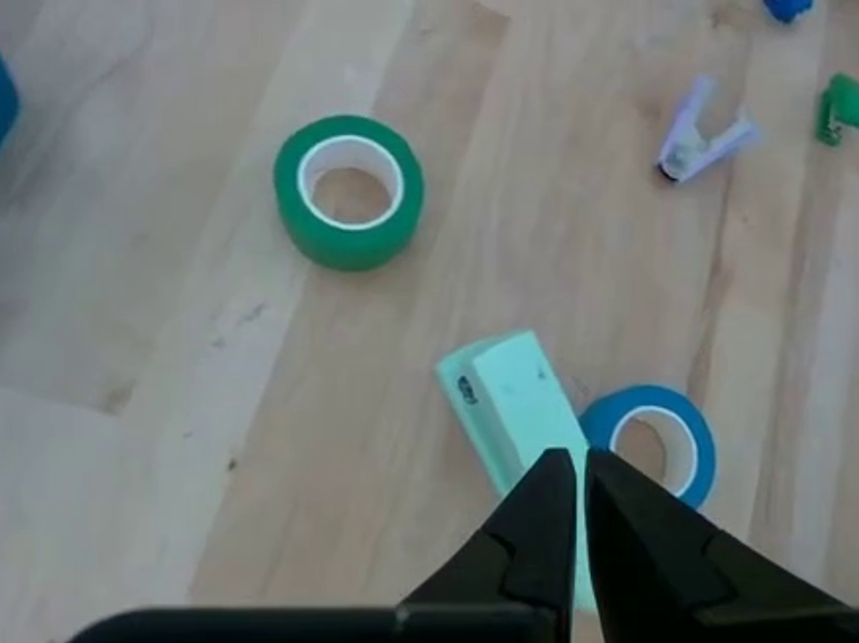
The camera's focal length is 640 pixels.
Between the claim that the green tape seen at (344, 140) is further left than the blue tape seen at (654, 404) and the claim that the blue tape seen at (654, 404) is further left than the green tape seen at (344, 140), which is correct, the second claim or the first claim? The first claim
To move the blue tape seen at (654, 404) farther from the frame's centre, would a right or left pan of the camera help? Left
